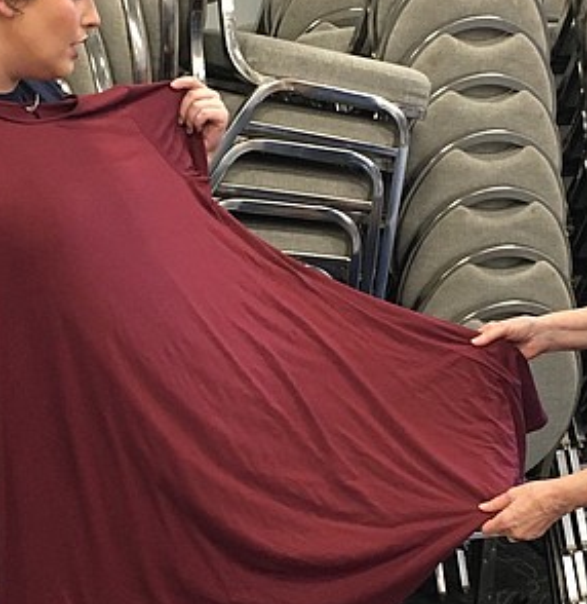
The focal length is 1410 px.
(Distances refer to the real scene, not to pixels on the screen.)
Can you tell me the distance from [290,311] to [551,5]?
1726mm

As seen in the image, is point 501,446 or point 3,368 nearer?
point 3,368

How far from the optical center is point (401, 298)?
2.95 m

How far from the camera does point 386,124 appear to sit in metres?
2.62

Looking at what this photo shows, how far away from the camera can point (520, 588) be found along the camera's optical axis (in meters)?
3.62

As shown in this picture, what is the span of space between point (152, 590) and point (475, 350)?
659mm

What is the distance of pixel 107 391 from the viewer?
1804mm

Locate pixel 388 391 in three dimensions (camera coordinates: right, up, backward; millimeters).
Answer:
(144, -135, -2110)

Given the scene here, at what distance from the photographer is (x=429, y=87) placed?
2.73m

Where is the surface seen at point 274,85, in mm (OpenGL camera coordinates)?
(-33, 373, -2463)

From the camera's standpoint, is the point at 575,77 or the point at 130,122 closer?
the point at 130,122

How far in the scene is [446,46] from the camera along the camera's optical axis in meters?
2.86

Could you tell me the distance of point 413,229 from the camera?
9.56 feet

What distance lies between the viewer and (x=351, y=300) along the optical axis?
2.15 metres

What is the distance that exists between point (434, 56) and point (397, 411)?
40.1 inches

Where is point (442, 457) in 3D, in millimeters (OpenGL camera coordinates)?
(222, -231, -2081)

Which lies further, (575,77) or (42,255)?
(575,77)

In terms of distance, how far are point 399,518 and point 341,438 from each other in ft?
0.46

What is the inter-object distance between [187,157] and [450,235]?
0.93m

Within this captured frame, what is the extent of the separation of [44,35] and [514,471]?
95 centimetres

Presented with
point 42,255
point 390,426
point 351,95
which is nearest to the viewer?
point 42,255

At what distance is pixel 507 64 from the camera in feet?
9.52

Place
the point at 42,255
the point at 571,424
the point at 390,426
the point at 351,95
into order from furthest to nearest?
the point at 571,424 > the point at 351,95 > the point at 390,426 > the point at 42,255
